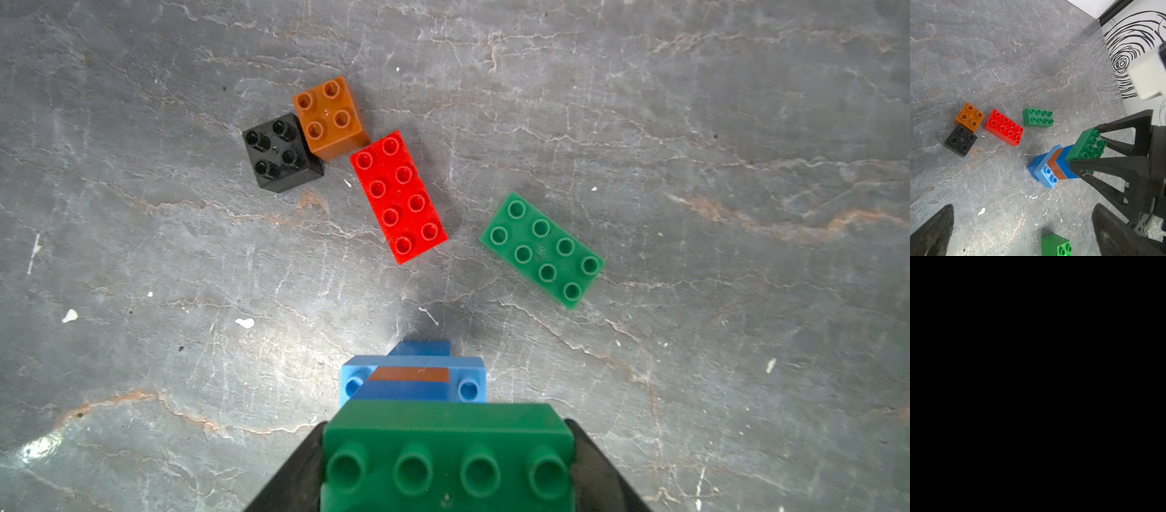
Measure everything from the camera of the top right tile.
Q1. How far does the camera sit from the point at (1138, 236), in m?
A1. 0.070 m

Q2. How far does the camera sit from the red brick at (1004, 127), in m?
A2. 0.229 m

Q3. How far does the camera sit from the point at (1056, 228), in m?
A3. 0.279 m

